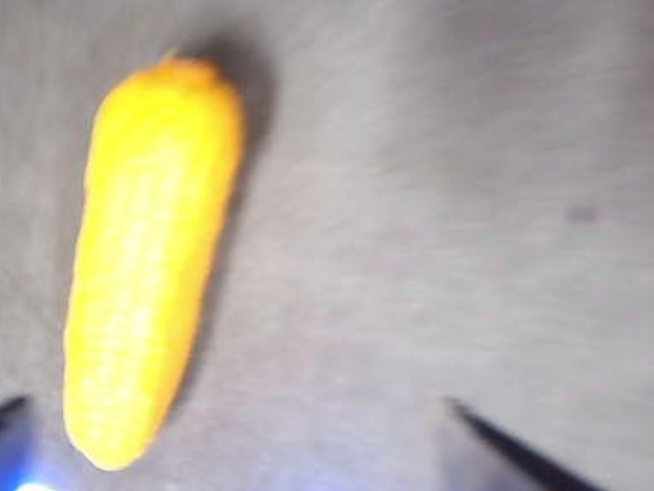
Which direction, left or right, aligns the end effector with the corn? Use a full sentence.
The side of the gripper that the corn is on is the left.
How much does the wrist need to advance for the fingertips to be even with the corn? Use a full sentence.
The approach depth from the fingertips to the corn is about 9.9 centimetres.
